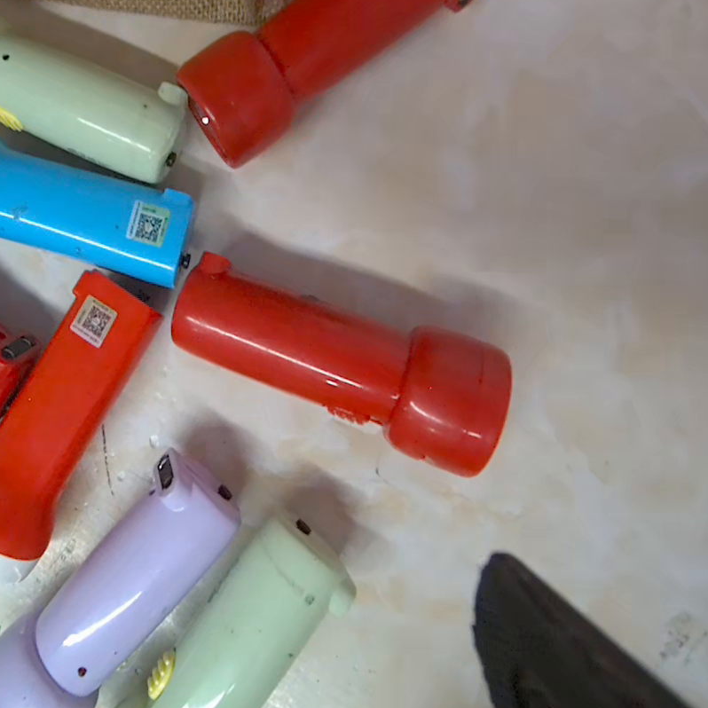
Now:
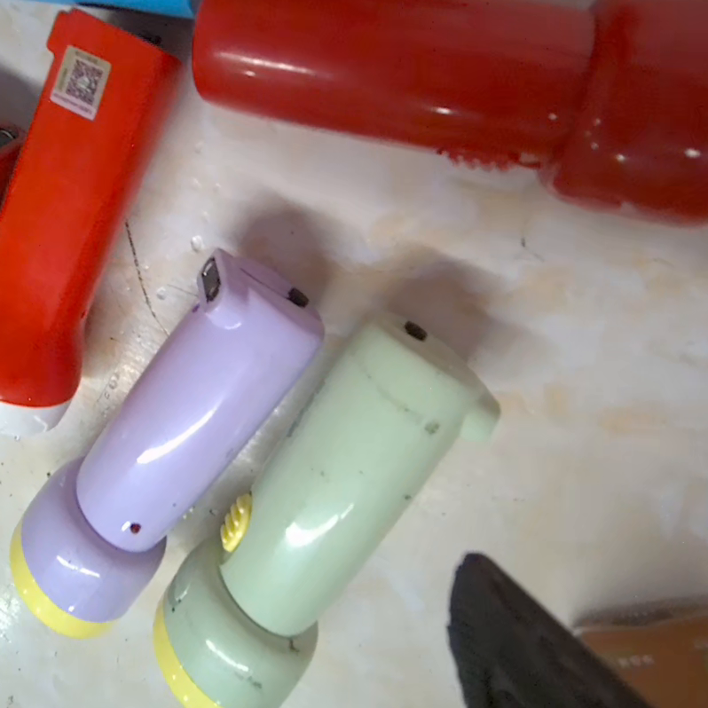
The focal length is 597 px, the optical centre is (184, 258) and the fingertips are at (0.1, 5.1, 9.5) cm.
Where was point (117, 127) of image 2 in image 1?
[113, 354]
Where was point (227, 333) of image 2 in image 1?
[174, 514]
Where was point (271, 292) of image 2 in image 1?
[207, 486]
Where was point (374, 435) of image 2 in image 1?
[270, 602]
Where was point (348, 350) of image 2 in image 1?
[256, 537]
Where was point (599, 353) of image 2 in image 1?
[425, 557]
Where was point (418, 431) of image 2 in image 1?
[300, 601]
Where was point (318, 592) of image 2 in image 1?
out of view
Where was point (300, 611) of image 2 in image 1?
out of view
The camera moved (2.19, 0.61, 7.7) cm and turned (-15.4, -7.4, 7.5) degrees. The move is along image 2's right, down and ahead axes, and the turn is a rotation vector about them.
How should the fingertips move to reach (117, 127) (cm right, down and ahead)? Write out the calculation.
Match in image 1: (113, 354)
Lens distortion: small
Corrected for the turn = (113, 354) rotated by (15.4, 7.4, -7.5) degrees = (193, 196)
Shift in x = 193 - 117 = 76 px
Pixels from centre = 193 - 184 = 9 px
Depth = (focal length × move right - pixels from centre × move ahead) / shift = (597 × 2.19 - 9 × 7.7) / 76 = (1307.43 - 69.3) / 76 = 1238.13 / 76 = 16.3 cm
Right of the camera ≈ -1.8 cm
Down from the camera ≈ -3.3 cm
Offset = (right, down, depth) - fingertips = (-1.8, -3.3, 16.3) - (0.1, 5.1, 9.5) = (-1.9, -8.4, 6.8) cm
Between the fingers? no
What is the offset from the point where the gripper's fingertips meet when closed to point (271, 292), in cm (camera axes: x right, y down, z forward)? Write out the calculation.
Match in image 1: (207, 486)
Lens distortion: small, but non-square pixels can throw off triangulation
Depth ≈ 16.4 cm
Right of the camera = (x - centre x) × depth / focal length = (271 - 184) × 16.4 / 597 = 2.4 cm
Down from the camera = (y - centre y) × depth / focal length = (292 - 258) × 16.4 / 597 = 0.9 cm
Offset = (right, down, depth) - fingertips = (2.4, 0.9, 16.4) - (0.1, 5.1, 9.5) = (2.3, -4.2, 6.9) cm
Between the fingers? no
